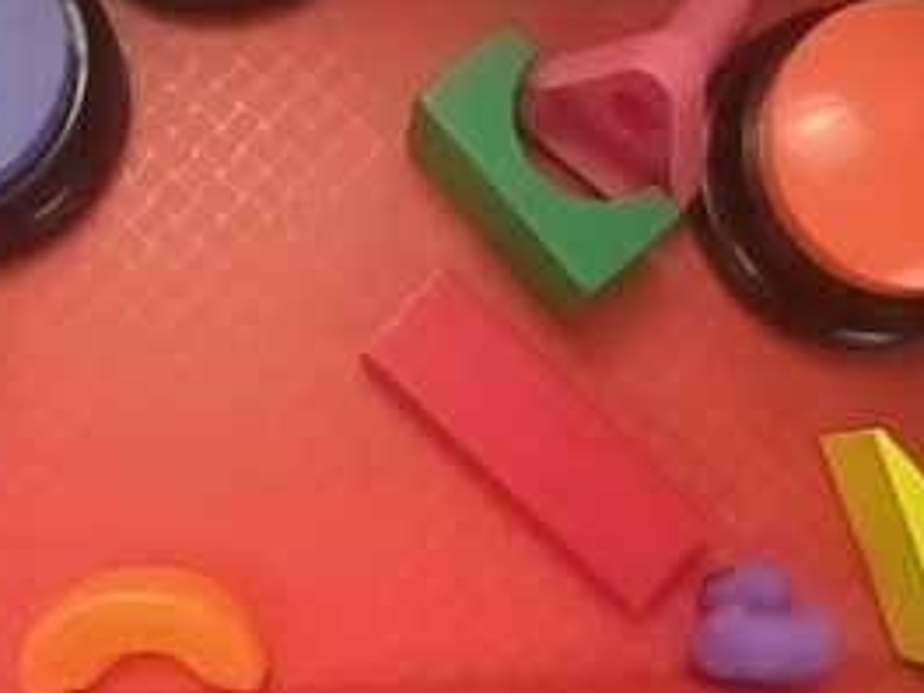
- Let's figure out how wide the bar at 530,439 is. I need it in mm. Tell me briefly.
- The bar at 530,439 is roughly 31 millimetres across.
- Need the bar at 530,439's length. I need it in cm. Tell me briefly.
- The overall length of the bar at 530,439 works out to 9 centimetres.
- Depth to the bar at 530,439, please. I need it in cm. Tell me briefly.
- The bar at 530,439 lies at roughly 28 centimetres from the camera.
